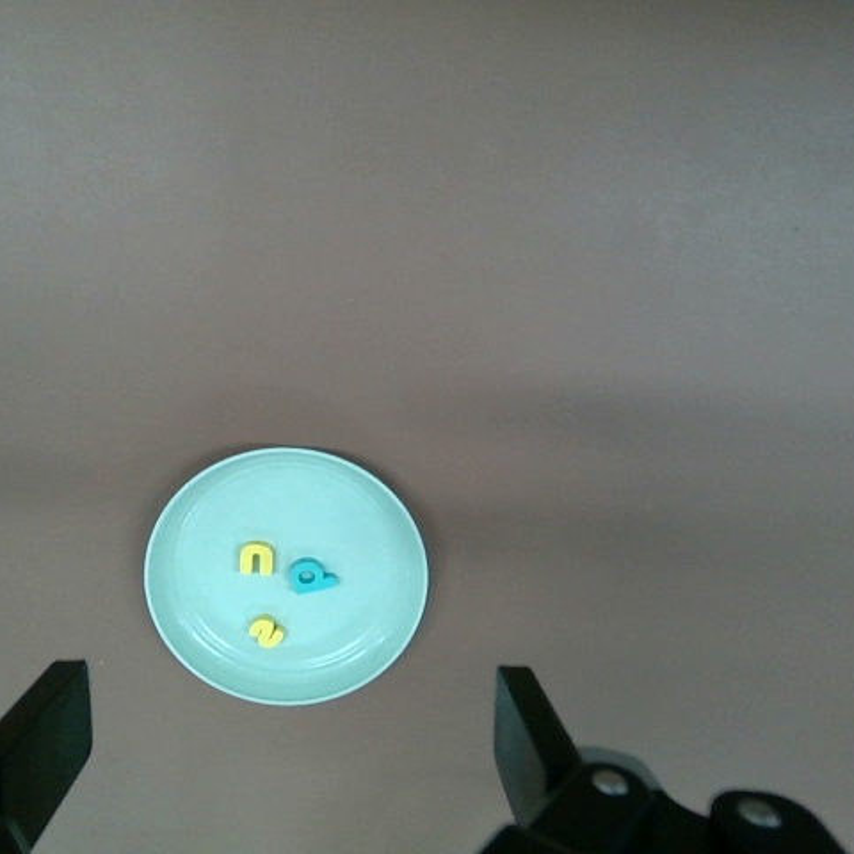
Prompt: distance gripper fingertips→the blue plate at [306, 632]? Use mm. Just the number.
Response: 362

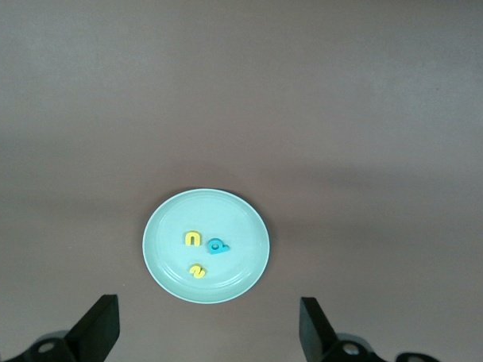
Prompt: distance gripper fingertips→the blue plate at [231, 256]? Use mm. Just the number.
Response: 345

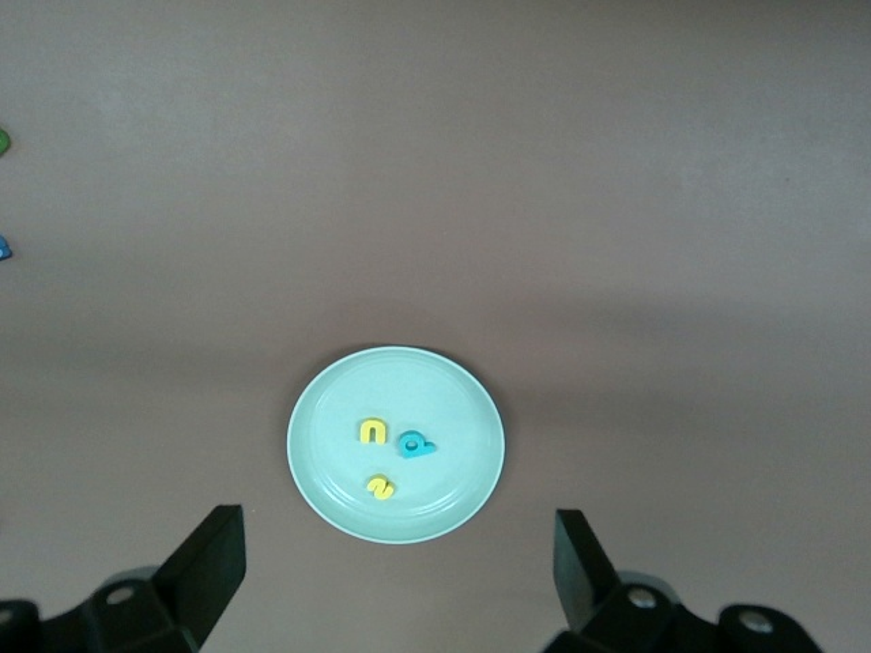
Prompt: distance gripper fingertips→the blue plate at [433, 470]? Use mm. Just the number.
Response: 352

